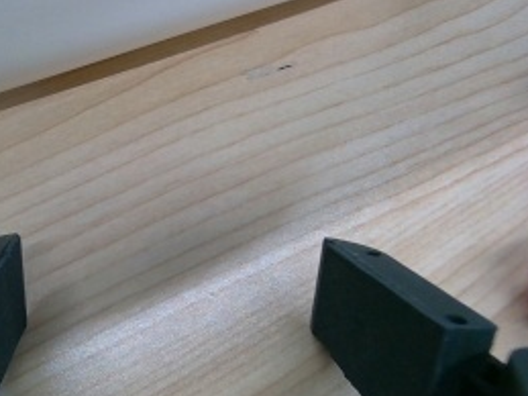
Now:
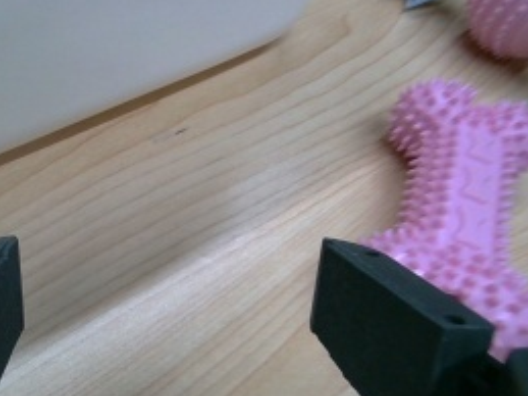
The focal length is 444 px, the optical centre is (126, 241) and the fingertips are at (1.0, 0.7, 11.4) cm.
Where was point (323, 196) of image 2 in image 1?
[489, 161]
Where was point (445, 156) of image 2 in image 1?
out of view
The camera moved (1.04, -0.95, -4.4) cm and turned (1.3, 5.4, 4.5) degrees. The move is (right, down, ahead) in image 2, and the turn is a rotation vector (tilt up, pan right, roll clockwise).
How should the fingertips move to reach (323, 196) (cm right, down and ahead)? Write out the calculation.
Same point in image 1: (489, 161)
Lens distortion: small
Corrected for the turn = (489, 161) rotated by (-1.3, -5.4, -4.5) degrees = (416, 152)
Shift in x = 416 - 323 = 93 px
Pixels from centre = 416 - 126 = 290 px
Depth = (focal length · move right - pixels from centre · move ahead) / shift = (444 · 1.04 - 290 · (-4.4)) / 93 = (461.76 - (-1276)) / 93 = 1737.76 / 93 = 18.7 cm
Right of the camera = (x - centre x) · depth / focal length = (323 - 126) · 18.7 / 444 = 8.3 cm
Down from the camera = (y - centre y) · depth / focal length = (196 - 241) · 18.7 / 444 = -1.9 cm
Offset = (right, down, depth) - fingertips = (8.3, -1.9, 18.7) - (1.0, 0.7, 11.4) = (7.3, -2.6, 7.3) cm
Would the fingertips close on that exact spot? no
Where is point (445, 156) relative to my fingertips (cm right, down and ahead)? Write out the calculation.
Same point in image 1: out of view, so can't triangulate
Estimated depth ≈ 16.1 cm
Right of the camera = (x - centre x) · depth / focal length = (445 - 126) · 16.1 / 444 = 11.6 cm
Down from the camera = (y - centre y) · depth / focal length = (156 - 241) · 16.1 / 444 = -3.1 cm
Offset = (right, down, depth) - fingertips = (11.6, -3.1, 16.1) - (1.0, 0.7, 11.4) = (10.6, -3.8, 4.7) cm
Would the fingertips close on that exact spot? no
